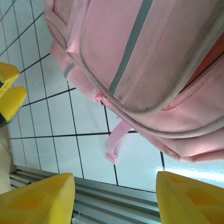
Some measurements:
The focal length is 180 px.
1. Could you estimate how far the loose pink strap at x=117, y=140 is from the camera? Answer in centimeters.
32.4 centimeters.
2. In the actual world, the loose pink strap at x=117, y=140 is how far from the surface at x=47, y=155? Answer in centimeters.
27.2 centimeters.
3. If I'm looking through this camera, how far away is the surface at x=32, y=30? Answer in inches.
19.0 inches.
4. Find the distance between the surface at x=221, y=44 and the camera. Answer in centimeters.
13.7 centimeters.
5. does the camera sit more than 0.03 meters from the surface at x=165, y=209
Yes.
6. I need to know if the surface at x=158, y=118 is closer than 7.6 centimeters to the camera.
No.
